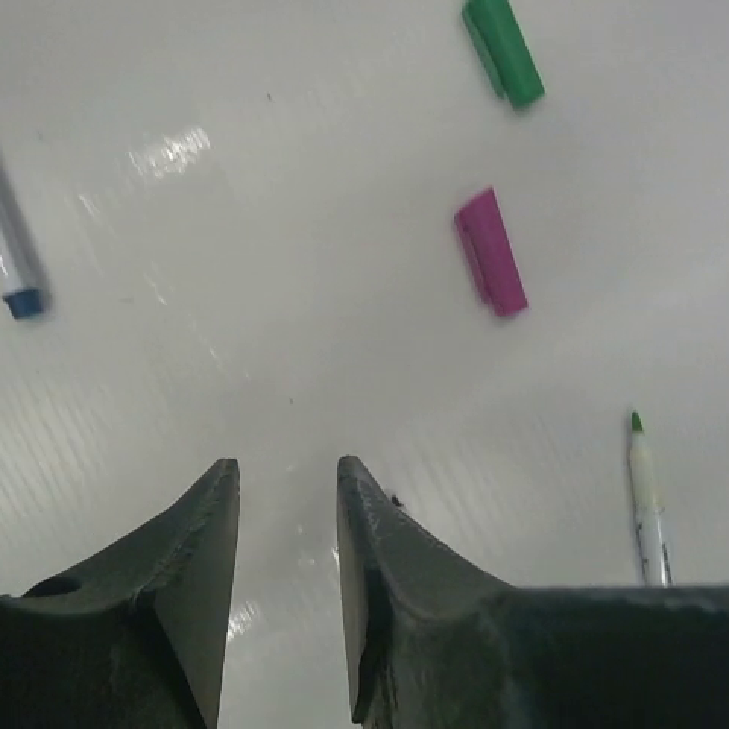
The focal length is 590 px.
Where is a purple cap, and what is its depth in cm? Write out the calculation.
Pixel: (480, 224)
Edges: (472, 200), (507, 315)
Span in the image = √((507 - 472)² + (315 - 200)²) = 120 px
True span ≈ 3.9 cm
Distance from the camera = focal length · true span / span in the image = 590 · 3.9 / 120 = 19.2 cm
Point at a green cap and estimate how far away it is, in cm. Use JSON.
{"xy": [492, 29], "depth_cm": 19.1}
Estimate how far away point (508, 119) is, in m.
0.20
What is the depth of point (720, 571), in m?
0.22
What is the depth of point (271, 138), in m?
0.19
